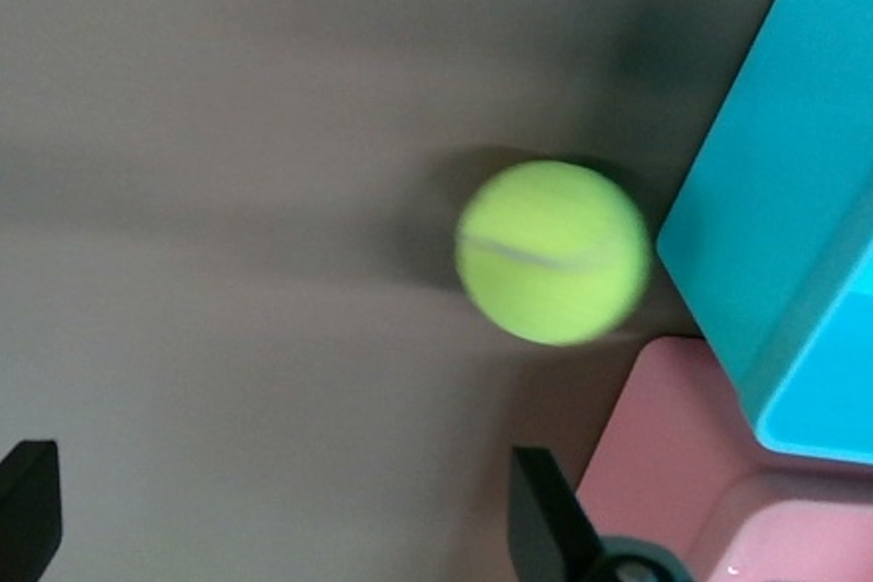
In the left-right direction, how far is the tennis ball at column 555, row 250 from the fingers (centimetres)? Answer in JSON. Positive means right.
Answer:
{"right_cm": 8.0}
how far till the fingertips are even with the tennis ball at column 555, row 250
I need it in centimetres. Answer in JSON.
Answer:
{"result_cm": 8.6}
